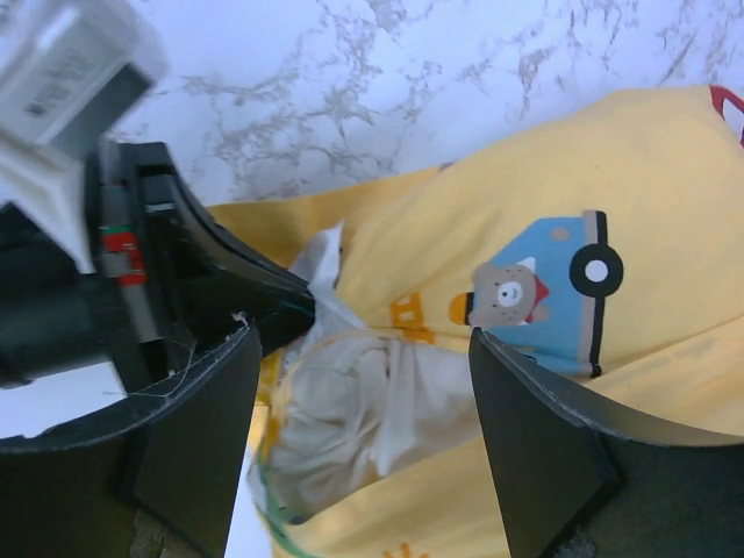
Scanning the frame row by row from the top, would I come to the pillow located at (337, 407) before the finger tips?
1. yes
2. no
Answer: 2.
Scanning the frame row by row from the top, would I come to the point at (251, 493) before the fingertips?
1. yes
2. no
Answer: 2.
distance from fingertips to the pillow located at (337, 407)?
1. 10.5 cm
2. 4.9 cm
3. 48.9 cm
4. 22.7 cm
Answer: 2.
